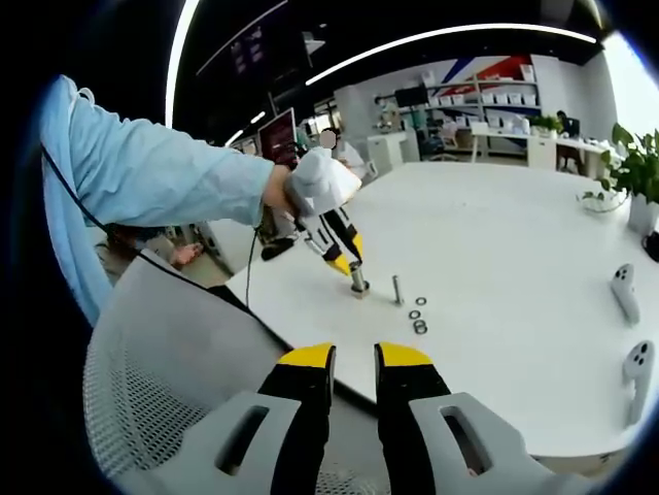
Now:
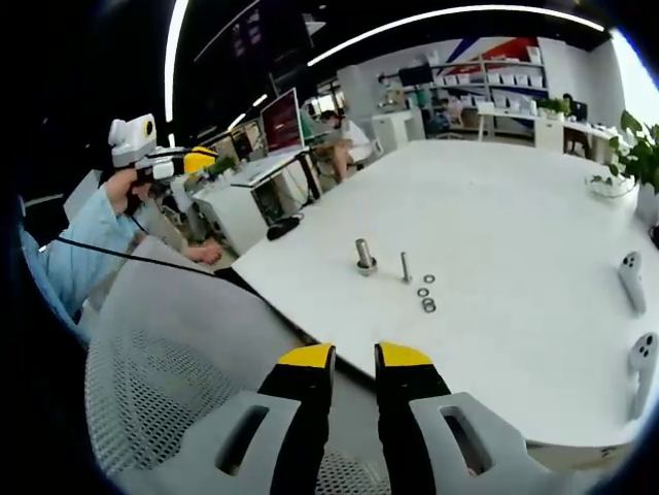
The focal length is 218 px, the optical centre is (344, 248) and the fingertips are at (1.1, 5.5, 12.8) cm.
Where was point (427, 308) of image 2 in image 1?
[419, 330]
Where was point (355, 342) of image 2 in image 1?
[350, 365]
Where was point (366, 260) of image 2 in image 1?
[359, 284]
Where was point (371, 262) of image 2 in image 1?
[364, 286]
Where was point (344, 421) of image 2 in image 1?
[342, 441]
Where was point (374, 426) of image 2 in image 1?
[372, 440]
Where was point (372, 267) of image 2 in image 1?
[365, 291]
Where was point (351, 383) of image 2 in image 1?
[349, 405]
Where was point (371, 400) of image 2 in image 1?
[369, 422]
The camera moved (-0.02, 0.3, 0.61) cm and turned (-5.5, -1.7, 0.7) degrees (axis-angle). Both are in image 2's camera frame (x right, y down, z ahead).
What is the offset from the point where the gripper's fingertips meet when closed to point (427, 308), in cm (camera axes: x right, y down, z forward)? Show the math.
Match in image 1: (419, 330)
Lens distortion: small
Without the rotation = (419, 330) rotated by (5.5, 1.7, -0.7) degrees = (425, 307)
Disparity in x = 425 - 427 = -2 px, too small to triangulate
Estimated depth ≈ 29.6 cm
Right of the camera ≈ 12.3 cm
Down from the camera ≈ 8.8 cm
Offset = (right, down, depth) - fingertips = (12.3, 8.8, 29.6) - (1.1, 5.5, 12.8) = (11.2, 3.3, 16.8) cm
If I closed now, would that point be between the fingertips? no
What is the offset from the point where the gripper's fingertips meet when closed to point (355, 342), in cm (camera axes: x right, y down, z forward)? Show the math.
Match in image 1: (350, 365)
Lens distortion: small
Without the rotation = (350, 365) rotated by (5.5, 1.7, -0.7) degrees = (357, 339)
Disparity in y = 339 - 342 = -3 px, too small to triangulate
Estimated depth ≈ 28.8 cm
Right of the camera ≈ 1.7 cm
Down from the camera ≈ 13.3 cm
Offset = (right, down, depth) - fingertips = (1.7, 13.3, 28.8) - (1.1, 5.5, 12.8) = (0.6, 7.8, 16.0) cm
If I closed now, would that point be between the fingertips? no
